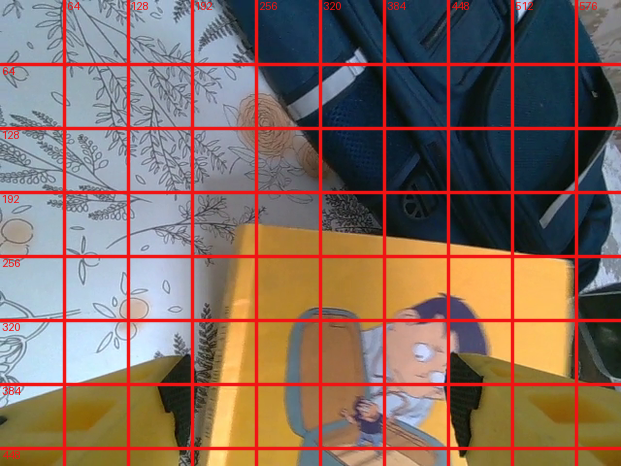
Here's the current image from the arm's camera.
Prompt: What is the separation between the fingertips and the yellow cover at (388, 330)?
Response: 2.7 inches

